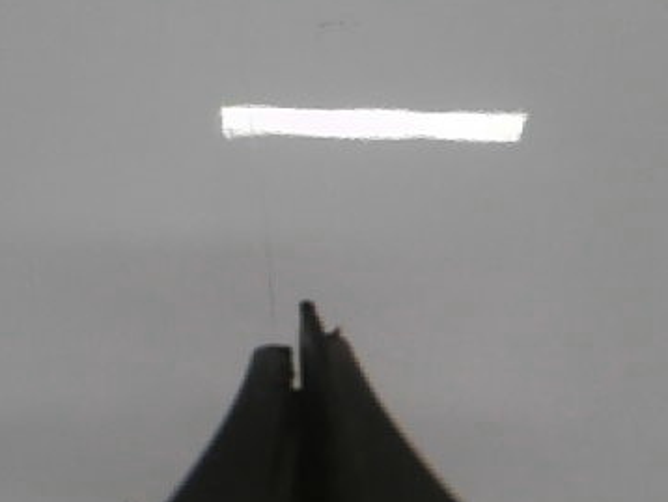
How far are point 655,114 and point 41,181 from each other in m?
0.205

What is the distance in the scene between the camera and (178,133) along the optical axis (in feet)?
0.989

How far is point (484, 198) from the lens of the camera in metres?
0.305

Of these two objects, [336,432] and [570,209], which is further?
[570,209]

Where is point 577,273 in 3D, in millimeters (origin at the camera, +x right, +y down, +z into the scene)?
(79, 7, 305)

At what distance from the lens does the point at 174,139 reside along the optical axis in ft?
0.989

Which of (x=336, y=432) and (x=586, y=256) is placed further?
(x=586, y=256)

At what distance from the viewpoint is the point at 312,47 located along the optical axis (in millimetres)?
304

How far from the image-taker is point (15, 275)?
0.302m

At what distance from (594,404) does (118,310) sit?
0.155 metres

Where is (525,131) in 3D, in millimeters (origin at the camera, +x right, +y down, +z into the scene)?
(63, -40, 306)

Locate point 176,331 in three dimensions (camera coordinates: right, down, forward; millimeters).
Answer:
(-51, 26, 300)

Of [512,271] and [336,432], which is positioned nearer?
[336,432]

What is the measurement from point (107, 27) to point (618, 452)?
21.6cm

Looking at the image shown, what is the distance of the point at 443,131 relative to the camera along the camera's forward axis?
305 mm

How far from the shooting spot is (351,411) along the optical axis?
0.095m

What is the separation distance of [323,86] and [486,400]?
4.48 inches

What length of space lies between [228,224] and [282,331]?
0.039m

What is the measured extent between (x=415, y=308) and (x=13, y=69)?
15.5 cm

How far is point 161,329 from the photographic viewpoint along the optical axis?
0.300 meters

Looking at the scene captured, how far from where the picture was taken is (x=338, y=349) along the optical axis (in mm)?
112
